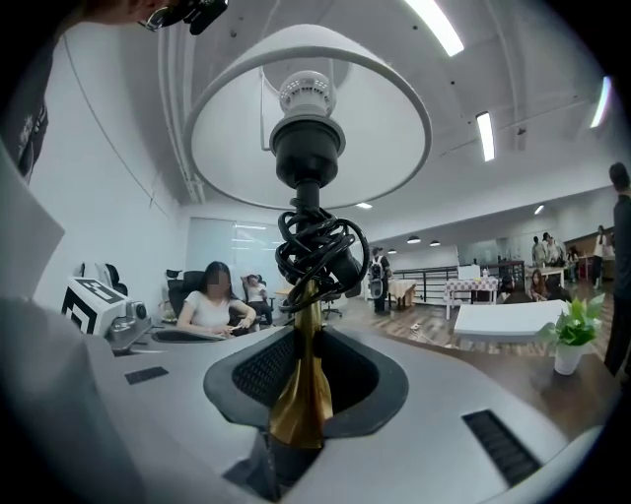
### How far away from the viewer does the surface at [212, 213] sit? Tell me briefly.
The z-distance from the camera to the surface at [212, 213] is 109.4 in.

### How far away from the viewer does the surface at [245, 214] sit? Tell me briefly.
The z-distance from the camera to the surface at [245, 214] is 123.6 in.

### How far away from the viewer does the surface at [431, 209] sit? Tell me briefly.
The z-distance from the camera to the surface at [431, 209] is 125.7 in.

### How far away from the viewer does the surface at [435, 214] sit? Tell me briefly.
The z-distance from the camera to the surface at [435, 214] is 123.0 in.

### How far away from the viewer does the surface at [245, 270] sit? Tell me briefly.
The z-distance from the camera to the surface at [245, 270] is 119.0 in.

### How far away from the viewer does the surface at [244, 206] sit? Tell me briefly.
The z-distance from the camera to the surface at [244, 206] is 123.0 in.

